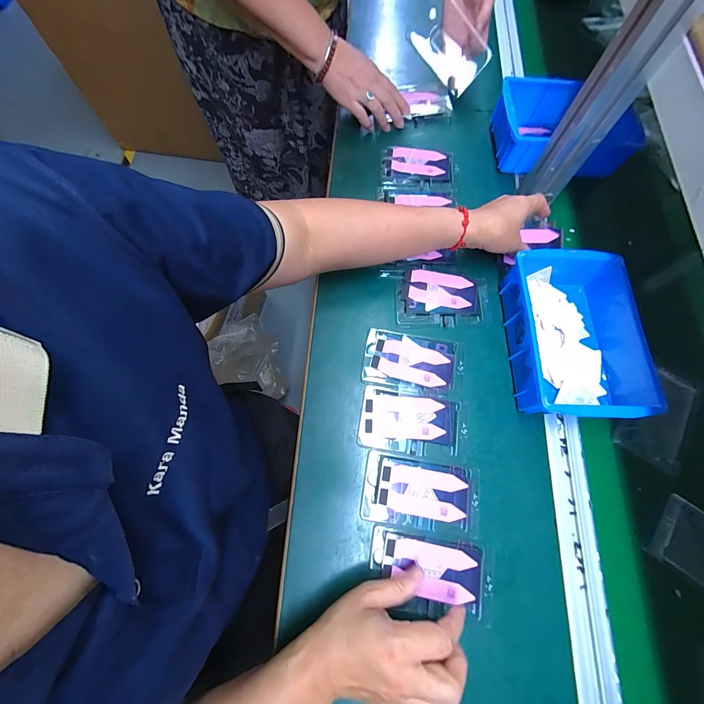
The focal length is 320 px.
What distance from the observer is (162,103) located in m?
1.326

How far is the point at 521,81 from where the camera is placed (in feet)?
1.605

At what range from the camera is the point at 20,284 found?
141 mm

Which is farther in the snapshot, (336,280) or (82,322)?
(336,280)

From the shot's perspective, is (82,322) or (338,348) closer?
(82,322)

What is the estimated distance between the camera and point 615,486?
0.372 metres

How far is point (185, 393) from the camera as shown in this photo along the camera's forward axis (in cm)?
22.5

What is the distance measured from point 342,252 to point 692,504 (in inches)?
19.32

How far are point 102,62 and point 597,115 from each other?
1.674m

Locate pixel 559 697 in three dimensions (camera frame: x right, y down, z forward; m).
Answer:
(0.201, 0.336, 0.306)

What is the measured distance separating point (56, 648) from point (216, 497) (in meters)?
0.117

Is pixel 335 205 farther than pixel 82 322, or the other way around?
pixel 335 205

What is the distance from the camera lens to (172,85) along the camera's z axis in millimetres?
1220

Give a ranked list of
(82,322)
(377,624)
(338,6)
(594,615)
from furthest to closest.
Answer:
(338,6), (594,615), (377,624), (82,322)

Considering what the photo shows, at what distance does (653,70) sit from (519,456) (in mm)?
421

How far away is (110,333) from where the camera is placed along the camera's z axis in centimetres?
17.7

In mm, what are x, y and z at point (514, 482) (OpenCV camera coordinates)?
(188, 151, 364)

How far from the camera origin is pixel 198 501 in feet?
0.772

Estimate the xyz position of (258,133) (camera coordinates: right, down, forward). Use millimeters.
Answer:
(-212, -492, 711)

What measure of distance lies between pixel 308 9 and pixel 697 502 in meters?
0.787

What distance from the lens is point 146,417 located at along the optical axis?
0.195 metres

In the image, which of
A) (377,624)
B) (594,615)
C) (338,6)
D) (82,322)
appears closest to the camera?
(82,322)

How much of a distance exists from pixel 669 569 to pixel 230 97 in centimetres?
98.7
